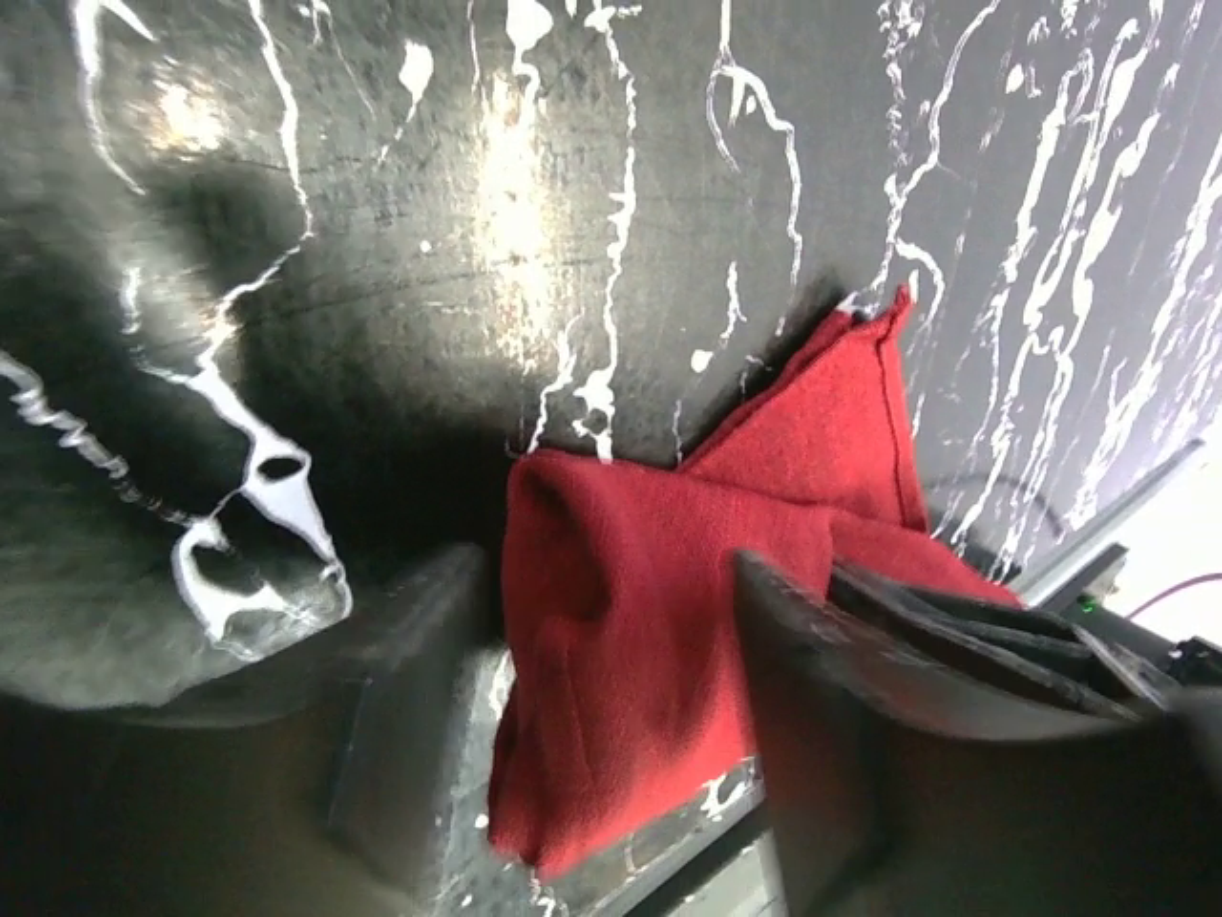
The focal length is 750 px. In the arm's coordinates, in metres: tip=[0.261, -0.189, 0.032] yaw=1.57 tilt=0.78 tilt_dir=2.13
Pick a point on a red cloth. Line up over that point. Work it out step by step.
Red cloth: pixel (625, 715)
Going straight down, the gripper lands at: (604, 562)
Gap right in the image ≈ -0.009 m (as if seen from straight overhead; perspective puts the point's pixel right of the landing spot)
Gap up in the image ≈ -0.022 m
Image right, in the arm's axes = (cos(yaw), sin(yaw)) = (cos(1.57), sin(1.57)) = (0.001, 1.000)
Image up, in the arm's axes = (-sin(yaw), cos(yaw)) = (-1.000, 0.001)
Move = gap right × image right + gap up × image up = -0.009 × (0.001, 1.000) + (-0.022) × (-1.000, 0.001) = (0.022, -0.009) m
Goal = tip + move = (0.261, -0.189) + (0.022, -0.009) = (0.283, -0.198) m
Distance to move = √(0.022² + (-0.009)²) = 0.024 m
Lined up before the move (within 0.02 m)? 0.024 ≥ 0.02, so no
